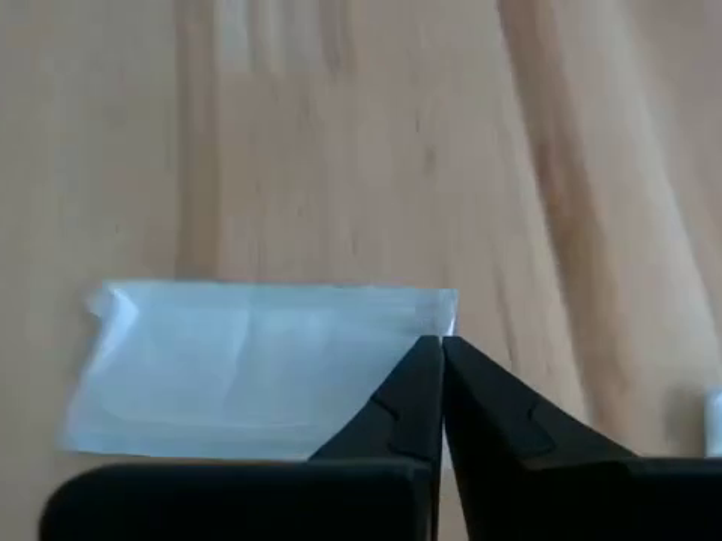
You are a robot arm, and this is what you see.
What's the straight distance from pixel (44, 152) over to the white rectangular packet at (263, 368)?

8.4 cm

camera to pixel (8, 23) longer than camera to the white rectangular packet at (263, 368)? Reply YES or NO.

YES

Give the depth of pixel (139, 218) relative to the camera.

13.2 cm

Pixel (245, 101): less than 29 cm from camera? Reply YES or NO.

YES

